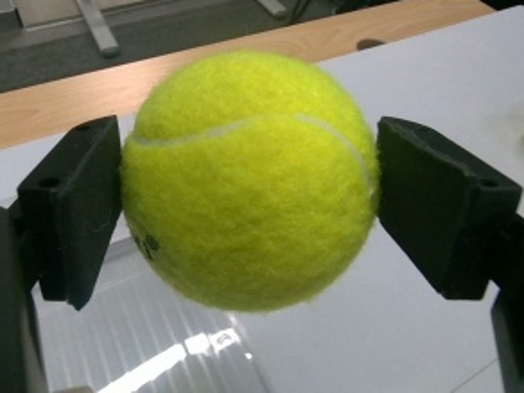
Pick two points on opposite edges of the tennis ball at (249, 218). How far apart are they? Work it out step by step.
True size ~ 5.2 cm
Edges: (249, 52), (249, 309)
Size in pixels = 309 - 52 = 257 px
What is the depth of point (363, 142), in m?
0.08
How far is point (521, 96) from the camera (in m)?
0.42
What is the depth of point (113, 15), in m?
1.74
